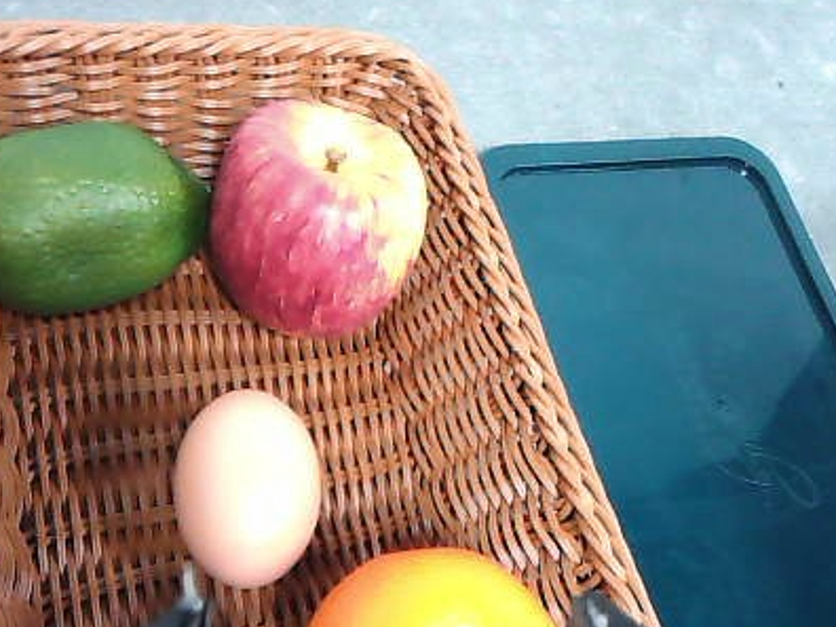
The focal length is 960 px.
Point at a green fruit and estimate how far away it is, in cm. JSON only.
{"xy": [68, 210], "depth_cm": 28.6}
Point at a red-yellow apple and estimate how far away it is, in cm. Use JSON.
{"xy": [315, 214], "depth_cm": 29.3}
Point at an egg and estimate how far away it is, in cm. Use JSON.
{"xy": [250, 486], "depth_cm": 27.6}
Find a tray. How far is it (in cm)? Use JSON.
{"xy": [712, 438], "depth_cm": 39.3}
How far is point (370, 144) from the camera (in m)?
0.314
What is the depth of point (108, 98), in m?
0.331
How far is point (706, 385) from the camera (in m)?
0.404
